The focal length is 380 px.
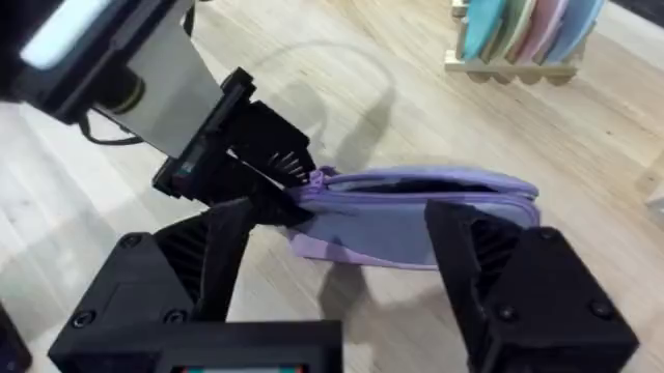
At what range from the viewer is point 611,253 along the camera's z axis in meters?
0.33

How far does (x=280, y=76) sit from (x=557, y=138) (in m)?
0.30

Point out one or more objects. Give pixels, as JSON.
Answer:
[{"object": "dark slit", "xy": [416, 187]}]

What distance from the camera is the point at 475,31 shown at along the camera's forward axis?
0.34 m

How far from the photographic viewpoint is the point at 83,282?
42.8 cm

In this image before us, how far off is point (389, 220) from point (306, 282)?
12.6cm

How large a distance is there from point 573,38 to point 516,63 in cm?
7.0

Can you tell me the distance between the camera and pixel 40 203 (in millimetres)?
468

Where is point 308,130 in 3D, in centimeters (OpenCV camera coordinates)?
(-3.1, -5.7, 42.3)

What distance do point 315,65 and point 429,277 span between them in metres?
0.27

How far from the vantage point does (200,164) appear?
0.850ft

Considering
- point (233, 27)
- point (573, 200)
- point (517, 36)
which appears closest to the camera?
point (517, 36)

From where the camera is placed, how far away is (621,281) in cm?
32.6

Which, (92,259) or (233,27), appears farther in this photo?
(233,27)

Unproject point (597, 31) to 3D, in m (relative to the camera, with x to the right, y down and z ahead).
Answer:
(0.266, -0.153, 0.387)

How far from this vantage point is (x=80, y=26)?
132mm

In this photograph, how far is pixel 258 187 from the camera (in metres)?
0.29

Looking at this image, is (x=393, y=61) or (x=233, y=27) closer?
(x=393, y=61)
